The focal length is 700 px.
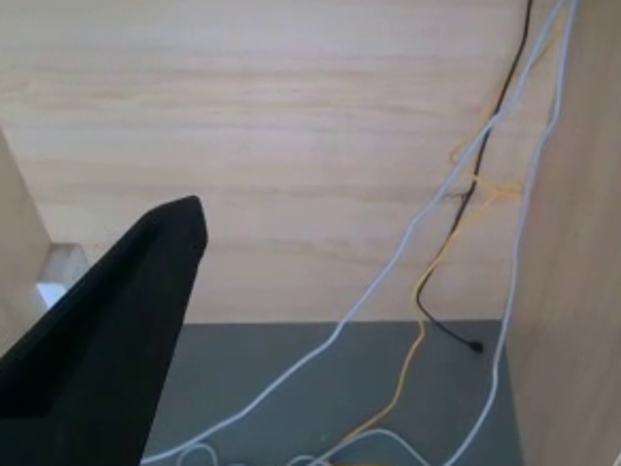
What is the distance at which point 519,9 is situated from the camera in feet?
2.562

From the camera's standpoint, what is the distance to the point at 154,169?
0.987 meters

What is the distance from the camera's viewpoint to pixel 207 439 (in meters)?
1.073

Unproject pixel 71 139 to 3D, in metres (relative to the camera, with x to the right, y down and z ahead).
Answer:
(-0.293, -0.116, 0.963)

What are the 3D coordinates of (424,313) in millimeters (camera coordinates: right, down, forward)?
(190, 135, 1155)

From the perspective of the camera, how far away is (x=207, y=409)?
1105 millimetres

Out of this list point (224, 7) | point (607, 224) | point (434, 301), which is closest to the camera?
point (607, 224)

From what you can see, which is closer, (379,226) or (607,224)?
(607,224)

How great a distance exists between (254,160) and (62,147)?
0.239 meters

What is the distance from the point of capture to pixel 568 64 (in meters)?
0.787

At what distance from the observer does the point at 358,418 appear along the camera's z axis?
3.506ft

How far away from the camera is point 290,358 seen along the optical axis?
3.753 ft

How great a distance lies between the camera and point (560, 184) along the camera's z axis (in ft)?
2.697

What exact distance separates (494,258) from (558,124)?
0.926 ft

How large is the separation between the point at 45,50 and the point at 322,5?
32.3 centimetres

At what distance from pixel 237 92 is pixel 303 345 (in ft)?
1.454

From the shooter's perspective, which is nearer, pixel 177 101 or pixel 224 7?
pixel 224 7

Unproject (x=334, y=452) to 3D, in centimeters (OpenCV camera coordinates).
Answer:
(4.0, 32.0, 103.9)

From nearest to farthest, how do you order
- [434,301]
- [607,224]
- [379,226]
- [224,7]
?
[607,224]
[224,7]
[379,226]
[434,301]

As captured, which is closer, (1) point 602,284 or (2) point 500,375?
(1) point 602,284

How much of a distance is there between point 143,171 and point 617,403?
0.662 meters

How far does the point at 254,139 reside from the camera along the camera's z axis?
0.945m

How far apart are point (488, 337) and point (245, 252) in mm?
411
